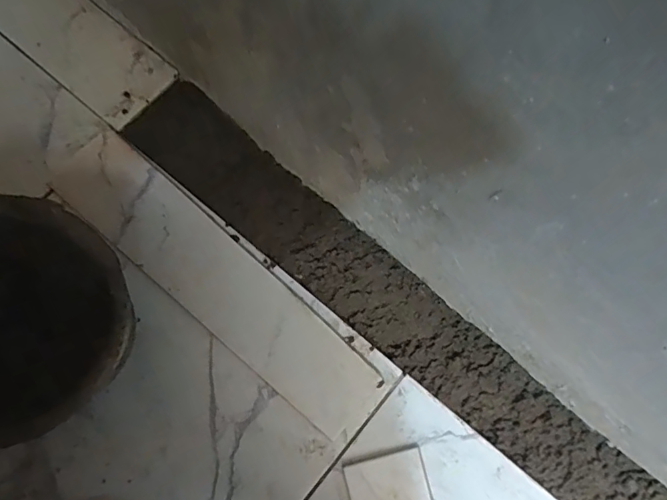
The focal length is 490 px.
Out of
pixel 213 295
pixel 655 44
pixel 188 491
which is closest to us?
pixel 655 44

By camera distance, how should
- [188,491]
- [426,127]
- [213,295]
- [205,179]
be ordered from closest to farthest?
[426,127]
[188,491]
[213,295]
[205,179]

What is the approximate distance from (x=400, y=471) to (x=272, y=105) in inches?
16.60

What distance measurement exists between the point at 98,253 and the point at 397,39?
1.143ft

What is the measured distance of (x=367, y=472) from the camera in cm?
53.8

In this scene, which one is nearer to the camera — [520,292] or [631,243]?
[631,243]

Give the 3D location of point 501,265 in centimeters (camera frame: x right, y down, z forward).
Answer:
(13.8, 1.2, 40.0)

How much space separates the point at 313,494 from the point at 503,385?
252 mm

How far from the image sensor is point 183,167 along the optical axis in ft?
2.228

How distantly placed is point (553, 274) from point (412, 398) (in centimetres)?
27.8

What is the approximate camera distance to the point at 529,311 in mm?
426

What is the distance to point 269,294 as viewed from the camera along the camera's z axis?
1.963 ft

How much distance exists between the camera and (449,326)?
23.50 inches

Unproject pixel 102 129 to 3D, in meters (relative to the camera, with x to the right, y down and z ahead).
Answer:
(-0.324, -0.170, 0.680)

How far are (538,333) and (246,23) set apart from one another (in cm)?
37.9

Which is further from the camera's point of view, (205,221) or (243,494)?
(205,221)

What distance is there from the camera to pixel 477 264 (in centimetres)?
42.9

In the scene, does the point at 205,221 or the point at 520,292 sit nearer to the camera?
the point at 520,292

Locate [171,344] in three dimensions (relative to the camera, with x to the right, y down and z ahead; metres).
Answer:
(-0.195, 0.114, 0.585)

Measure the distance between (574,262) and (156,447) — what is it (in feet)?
1.571

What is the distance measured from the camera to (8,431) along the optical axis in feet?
1.353

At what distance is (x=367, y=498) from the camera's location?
1.736 ft

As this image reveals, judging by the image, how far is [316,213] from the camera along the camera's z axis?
0.640m
